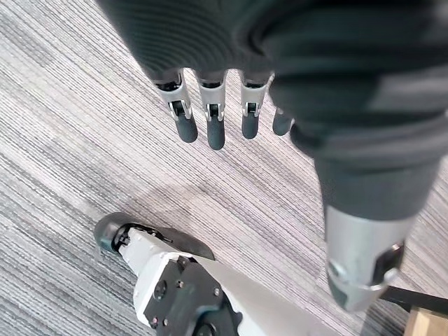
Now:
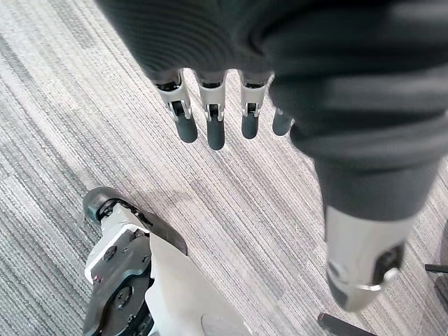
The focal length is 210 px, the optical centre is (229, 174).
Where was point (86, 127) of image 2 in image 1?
[72, 155]
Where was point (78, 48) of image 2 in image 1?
[37, 68]
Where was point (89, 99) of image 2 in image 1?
[66, 122]
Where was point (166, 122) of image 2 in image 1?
[156, 126]
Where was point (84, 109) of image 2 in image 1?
[64, 135]
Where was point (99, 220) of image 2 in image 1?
[117, 251]
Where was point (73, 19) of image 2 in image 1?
[21, 36]
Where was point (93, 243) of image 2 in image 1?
[118, 275]
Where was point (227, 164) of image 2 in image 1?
[231, 155]
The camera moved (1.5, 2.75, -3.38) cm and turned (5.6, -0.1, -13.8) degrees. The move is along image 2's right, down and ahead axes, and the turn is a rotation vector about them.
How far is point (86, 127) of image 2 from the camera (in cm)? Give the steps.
In image 1: (72, 155)
Lens distortion: small
Corrected for the turn = (72, 155) rotated by (-5.6, 0.1, 13.8) degrees = (81, 139)
Parallax in y = 139 - 127 = 12 px
Pixels from centre = 139 - 174 = -35 px
Depth = (focal length × move down - pixels from centre × move ahead) / parallax = (210 × 2.75 - (-35) × (-3.38)) / 12 = (577.5 - 118.3) / 12 = 459.2 / 12 = 38.3 cm
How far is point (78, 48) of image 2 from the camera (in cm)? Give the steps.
In image 1: (37, 68)
Lens distortion: small
Corrected for the turn = (37, 68) rotated by (-5.6, 0.1, 13.8) degrees = (74, 53)
Parallax in y = 53 - 48 = 5 px, too small to triangulate
Estimated depth ≈ 39.6 cm
